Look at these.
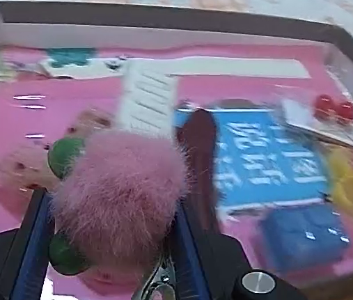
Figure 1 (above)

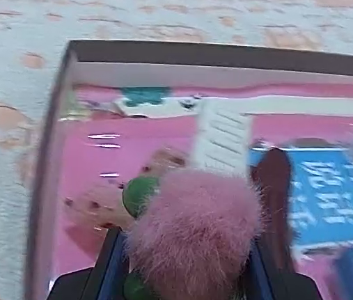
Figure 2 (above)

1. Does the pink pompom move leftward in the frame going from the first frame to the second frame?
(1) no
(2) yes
(1)
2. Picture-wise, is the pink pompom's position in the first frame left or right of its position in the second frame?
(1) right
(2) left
(2)
